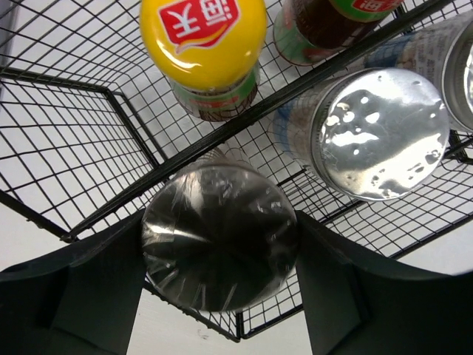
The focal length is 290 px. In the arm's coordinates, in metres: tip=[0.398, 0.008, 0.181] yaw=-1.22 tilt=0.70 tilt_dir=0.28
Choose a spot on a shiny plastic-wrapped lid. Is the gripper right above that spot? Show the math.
Shiny plastic-wrapped lid: pixel (219, 235)
Where the gripper would land: (222, 215)
Gap right in the image ≈ -0.002 m
Gap up in the image ≈ 0.003 m
Image right, in the arm's axes = (cos(yaw), sin(yaw)) = (cos(-1.22), sin(-1.22)) = (0.344, -0.939)
Image up, in the arm's axes = (-sin(yaw), cos(yaw)) = (0.939, 0.344)
Move = gap right · image right + gap up · image up = -0.002 · (0.344, -0.939) + 0.003 · (0.939, 0.344) = (0.002, 0.003) m
Goal = tip + move = (0.398, 0.008) + (0.002, 0.003) = (0.400, 0.011) m
Length of the move = √(0.002² + 0.003²) = 0.004 m
Lined up (within 0.02 m)? 0.004 < 0.02, so yes
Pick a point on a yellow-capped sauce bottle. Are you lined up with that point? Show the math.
Yellow-capped sauce bottle: pixel (203, 41)
Where the gripper would land: (222, 215)
Gap right in the image ≈ -0.006 m
Gap up in the image ≈ 0.065 m
Image right, in the arm's axes = (cos(yaw), sin(yaw)) = (cos(-1.22), sin(-1.22)) = (0.344, -0.939)
Image up, in the arm's axes = (-sin(yaw), cos(yaw)) = (0.939, 0.344)
Move = gap right · image right + gap up · image up = -0.006 · (0.344, -0.939) + 0.065 · (0.939, 0.344) = (0.059, 0.028) m
Goal = tip + move = (0.398, 0.008) + (0.059, 0.028) = (0.457, 0.036) m
Length of the move = √(0.059² + 0.028²) = 0.065 m
Lined up (within 0.02 m)? 0.065 ≥ 0.02, so no
